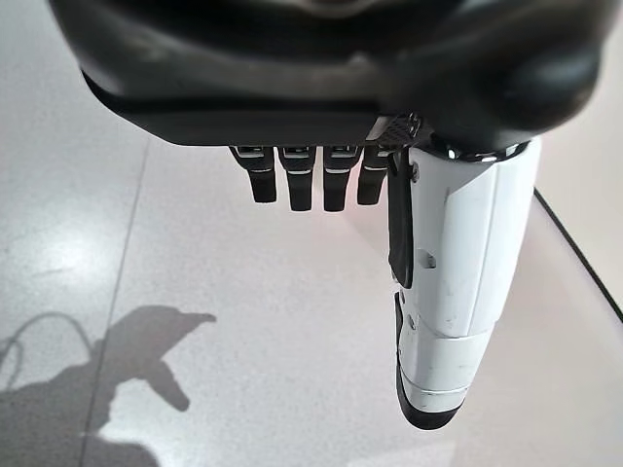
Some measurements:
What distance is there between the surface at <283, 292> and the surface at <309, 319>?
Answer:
Straight line: 78 millimeters.
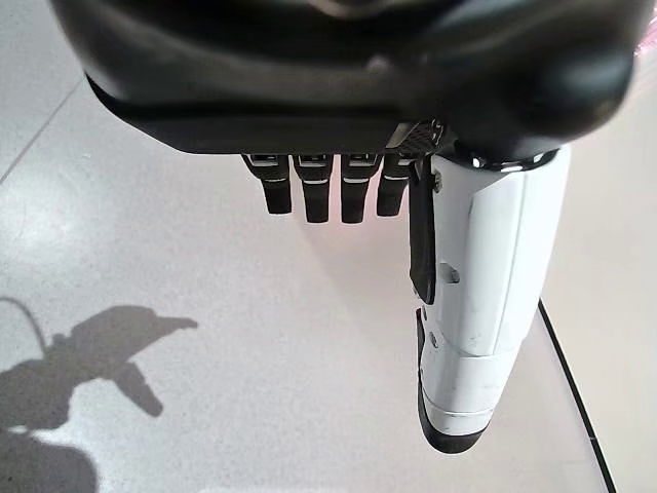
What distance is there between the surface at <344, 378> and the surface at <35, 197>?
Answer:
Straight line: 653 millimeters.
